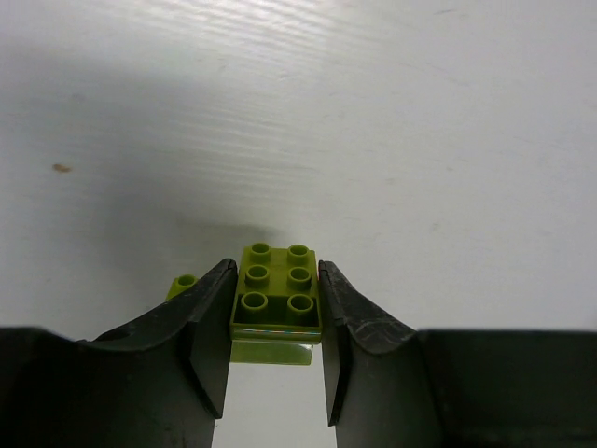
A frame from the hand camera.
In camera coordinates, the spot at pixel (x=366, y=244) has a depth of 21 cm.
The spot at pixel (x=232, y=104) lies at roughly 16 cm from the camera.
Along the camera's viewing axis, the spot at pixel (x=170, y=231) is 17 cm out.
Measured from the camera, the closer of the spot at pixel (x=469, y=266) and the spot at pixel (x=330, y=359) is the spot at pixel (x=330, y=359).
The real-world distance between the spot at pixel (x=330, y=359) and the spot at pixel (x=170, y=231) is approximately 11 cm.
